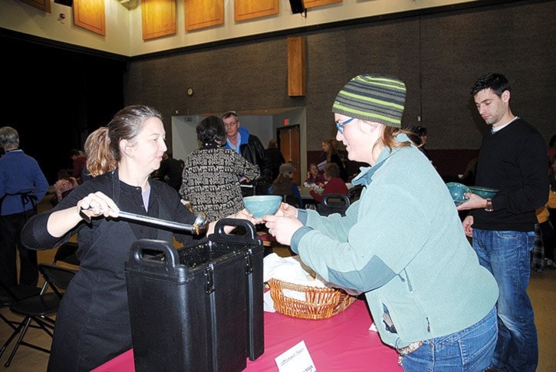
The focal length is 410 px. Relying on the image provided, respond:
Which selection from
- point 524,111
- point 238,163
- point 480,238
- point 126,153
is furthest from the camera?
point 524,111

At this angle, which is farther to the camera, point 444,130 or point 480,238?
point 444,130

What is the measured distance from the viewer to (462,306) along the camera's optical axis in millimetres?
1041

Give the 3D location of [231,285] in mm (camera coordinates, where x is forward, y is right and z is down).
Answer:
(1063, -122, 260)

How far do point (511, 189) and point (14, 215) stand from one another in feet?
13.8

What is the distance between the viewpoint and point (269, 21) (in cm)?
932

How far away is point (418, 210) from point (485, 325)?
0.41m

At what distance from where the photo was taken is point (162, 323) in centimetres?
97

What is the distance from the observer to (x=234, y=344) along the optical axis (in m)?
1.10

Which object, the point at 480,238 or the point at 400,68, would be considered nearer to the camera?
the point at 480,238

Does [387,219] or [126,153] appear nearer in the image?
[387,219]

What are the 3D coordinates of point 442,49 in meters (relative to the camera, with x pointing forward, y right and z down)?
(7.79, 3.13, -2.61)

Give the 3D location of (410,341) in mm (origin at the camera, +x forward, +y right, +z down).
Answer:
(1019, 331, 389)

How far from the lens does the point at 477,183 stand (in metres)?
2.35

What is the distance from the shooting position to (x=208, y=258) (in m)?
1.29

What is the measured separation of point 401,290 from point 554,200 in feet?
14.3

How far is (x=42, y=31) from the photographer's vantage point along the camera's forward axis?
30.5 ft

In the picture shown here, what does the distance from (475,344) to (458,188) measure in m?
0.94

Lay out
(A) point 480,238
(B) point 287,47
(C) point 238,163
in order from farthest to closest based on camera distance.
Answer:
1. (B) point 287,47
2. (C) point 238,163
3. (A) point 480,238

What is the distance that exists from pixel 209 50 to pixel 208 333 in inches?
401

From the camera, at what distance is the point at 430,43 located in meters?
7.86

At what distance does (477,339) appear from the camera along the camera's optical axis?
106 cm

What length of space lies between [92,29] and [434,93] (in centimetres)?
841
